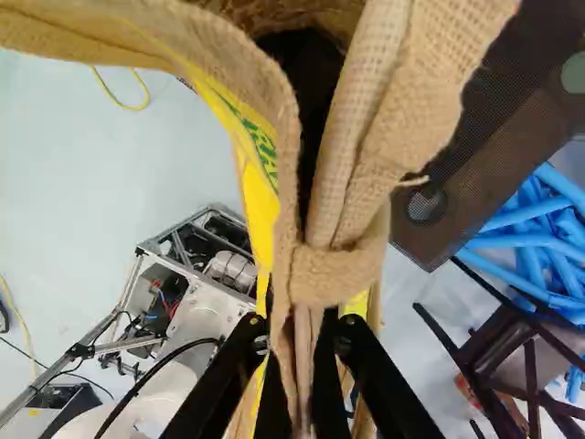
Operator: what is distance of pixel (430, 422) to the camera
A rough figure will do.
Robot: Around 3 in.
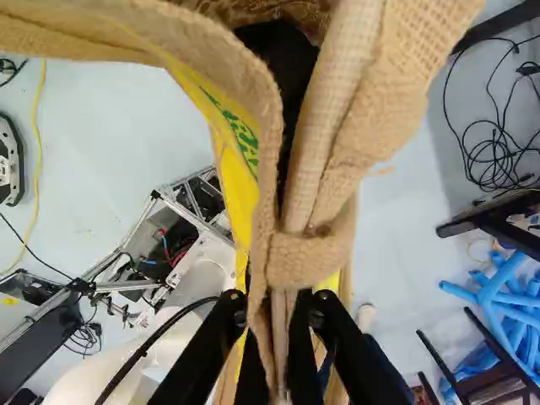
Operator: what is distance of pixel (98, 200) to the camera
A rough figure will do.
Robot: Around 47 in.
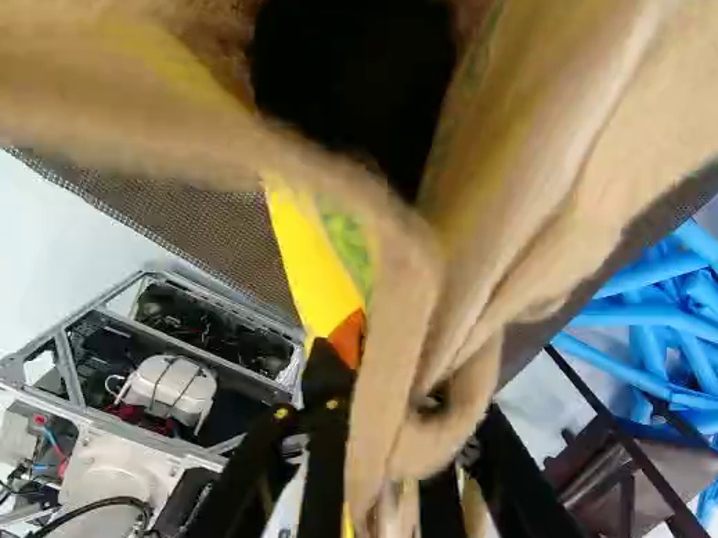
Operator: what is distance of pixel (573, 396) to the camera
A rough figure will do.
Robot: Around 53 in.
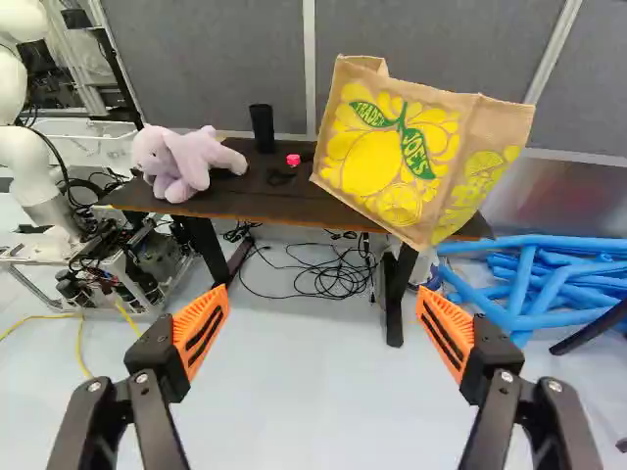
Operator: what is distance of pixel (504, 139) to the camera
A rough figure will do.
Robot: Around 15 in.
